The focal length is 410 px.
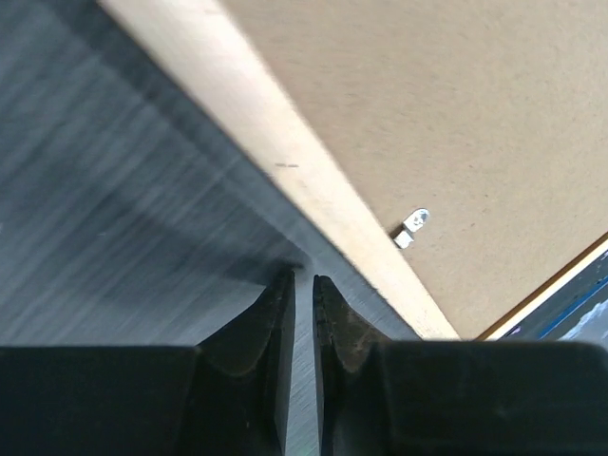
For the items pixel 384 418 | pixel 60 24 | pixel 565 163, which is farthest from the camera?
pixel 565 163

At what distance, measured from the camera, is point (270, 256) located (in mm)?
138

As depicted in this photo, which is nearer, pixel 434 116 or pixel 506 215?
pixel 434 116

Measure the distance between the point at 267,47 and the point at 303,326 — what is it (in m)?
0.12

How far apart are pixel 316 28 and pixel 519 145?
0.10 metres

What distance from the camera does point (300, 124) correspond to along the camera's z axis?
0.11 metres

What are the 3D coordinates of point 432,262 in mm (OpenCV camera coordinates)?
(53, 14, 167)

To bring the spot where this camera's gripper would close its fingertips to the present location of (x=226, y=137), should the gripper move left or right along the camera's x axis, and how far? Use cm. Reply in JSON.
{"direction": "left", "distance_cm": 1.9}

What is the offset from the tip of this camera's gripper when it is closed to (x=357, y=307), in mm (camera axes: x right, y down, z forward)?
(25, 16, 31)

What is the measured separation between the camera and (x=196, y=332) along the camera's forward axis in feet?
0.47

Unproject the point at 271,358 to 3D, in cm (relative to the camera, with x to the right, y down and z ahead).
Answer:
(-0.6, 2.5, 7.7)

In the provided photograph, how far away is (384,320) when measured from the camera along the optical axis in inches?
7.69

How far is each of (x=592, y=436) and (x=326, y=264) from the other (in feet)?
0.41

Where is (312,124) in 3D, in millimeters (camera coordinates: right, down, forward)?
(2, -27, 108)

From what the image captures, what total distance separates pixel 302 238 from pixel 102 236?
6.2 centimetres

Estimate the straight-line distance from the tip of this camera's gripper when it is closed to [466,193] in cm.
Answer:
6.9

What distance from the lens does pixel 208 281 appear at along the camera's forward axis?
132 millimetres

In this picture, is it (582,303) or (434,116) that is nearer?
(434,116)

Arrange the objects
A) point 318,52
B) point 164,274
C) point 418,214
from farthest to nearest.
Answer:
point 418,214
point 164,274
point 318,52

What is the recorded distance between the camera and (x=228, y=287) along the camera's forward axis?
13.8 cm

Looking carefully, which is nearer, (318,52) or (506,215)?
(318,52)

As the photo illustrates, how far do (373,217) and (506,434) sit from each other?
0.10m

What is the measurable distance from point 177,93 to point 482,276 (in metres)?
0.16

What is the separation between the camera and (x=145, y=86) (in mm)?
90

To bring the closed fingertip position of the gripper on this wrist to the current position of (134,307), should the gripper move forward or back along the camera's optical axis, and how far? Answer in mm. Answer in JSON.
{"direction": "back", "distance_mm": 25}

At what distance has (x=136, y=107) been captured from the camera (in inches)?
3.61

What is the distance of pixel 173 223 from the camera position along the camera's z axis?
0.374 ft
